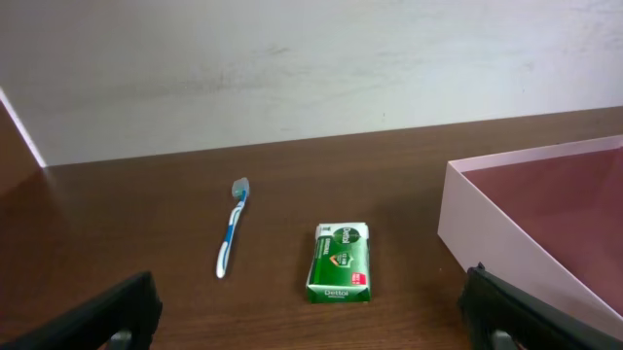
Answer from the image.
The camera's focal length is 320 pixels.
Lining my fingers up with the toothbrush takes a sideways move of 10 cm left.
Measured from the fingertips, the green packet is 19 cm away.
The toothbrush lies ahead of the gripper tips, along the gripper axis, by 34 cm.
